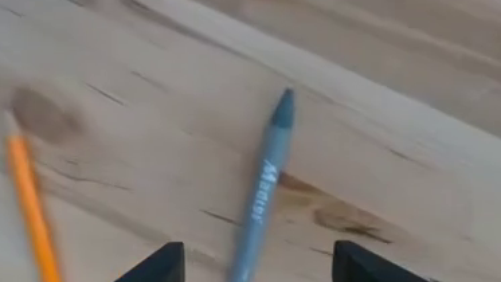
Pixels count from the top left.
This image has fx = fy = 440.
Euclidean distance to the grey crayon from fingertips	6.1 cm
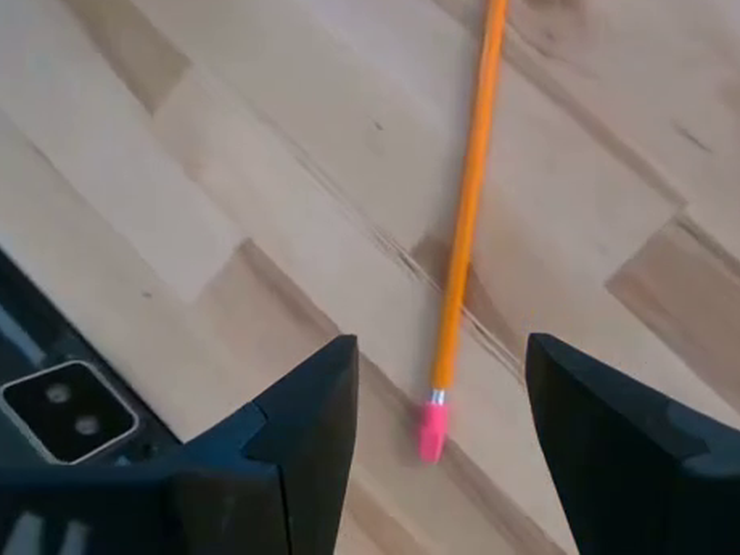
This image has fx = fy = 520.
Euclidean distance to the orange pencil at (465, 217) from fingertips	10.4 cm
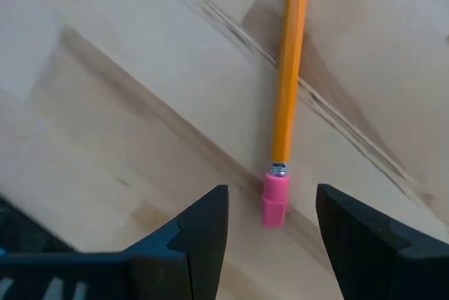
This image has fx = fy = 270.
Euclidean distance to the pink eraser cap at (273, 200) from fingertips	0.8 cm
